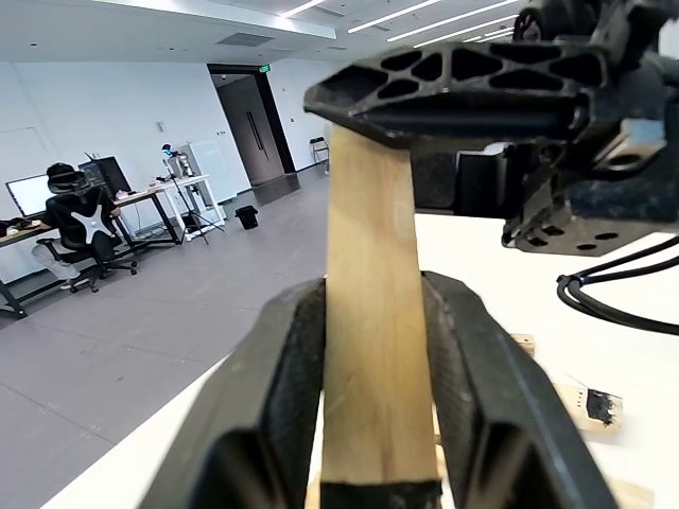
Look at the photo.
Find the distance between the point at (388, 54) and the camera. Measure in mm. No need to be exact. Just the number.
Answer:
90
Can you tell how far the point at (441, 69) is from the camera? Measure in mm. No need to be exact. Just the number.
Answer:
85
Is the point at (603, 225) or the point at (428, 464) the nearer one?
Answer:
point at (428, 464)
Give the depth of the point at (572, 92) relative to the camera. Measure in mm. No need to be exact. Just the number.
Answer:
83
I'm wondering how far the point at (428, 464) is from the point at (299, 295). Measure in mm. No need to be exact. Just the number.
Answer:
51
